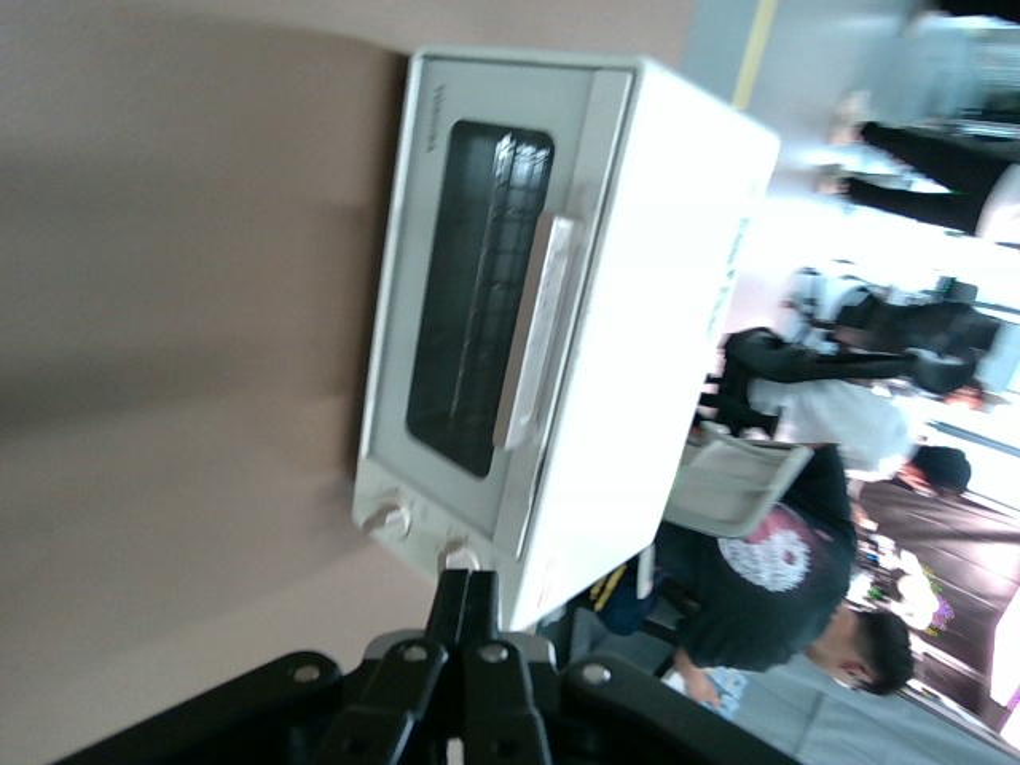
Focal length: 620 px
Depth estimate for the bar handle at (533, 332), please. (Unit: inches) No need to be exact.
13
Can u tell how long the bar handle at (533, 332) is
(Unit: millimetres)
132
